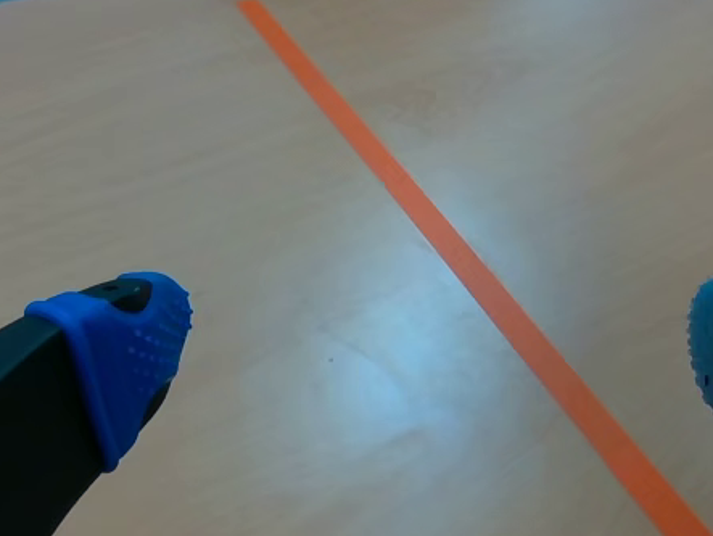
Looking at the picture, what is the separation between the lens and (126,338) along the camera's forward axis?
0.094 m

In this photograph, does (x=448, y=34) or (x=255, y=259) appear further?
(x=448, y=34)

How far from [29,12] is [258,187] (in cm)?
29.1

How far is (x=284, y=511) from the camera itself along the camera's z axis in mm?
295

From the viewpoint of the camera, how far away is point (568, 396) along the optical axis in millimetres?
324

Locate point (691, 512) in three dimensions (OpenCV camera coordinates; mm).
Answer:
(158, 116, 288)

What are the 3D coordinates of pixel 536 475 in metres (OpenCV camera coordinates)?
(0.087, 0.101, 0.301)

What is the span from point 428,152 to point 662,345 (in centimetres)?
19.4

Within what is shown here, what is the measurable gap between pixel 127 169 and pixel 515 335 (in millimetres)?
273

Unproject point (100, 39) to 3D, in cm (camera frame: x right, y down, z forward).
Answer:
(-20.3, -18.2, 51.3)

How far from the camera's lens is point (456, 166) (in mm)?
424

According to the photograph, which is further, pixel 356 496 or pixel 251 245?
pixel 251 245

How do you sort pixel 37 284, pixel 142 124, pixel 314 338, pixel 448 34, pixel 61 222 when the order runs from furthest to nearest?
1. pixel 448 34
2. pixel 142 124
3. pixel 61 222
4. pixel 37 284
5. pixel 314 338

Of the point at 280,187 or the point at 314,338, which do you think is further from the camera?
the point at 280,187

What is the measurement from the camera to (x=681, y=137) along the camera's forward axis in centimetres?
44.0

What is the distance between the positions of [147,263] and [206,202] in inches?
2.20

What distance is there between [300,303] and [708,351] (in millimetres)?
277

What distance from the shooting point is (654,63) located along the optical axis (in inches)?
19.34

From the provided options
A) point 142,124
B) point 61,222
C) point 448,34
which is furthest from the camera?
point 448,34

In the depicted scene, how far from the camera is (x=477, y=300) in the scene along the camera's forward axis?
0.361 m

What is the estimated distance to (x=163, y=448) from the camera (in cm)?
31.5

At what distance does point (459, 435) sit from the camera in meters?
0.314

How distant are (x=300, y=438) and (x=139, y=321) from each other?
232mm
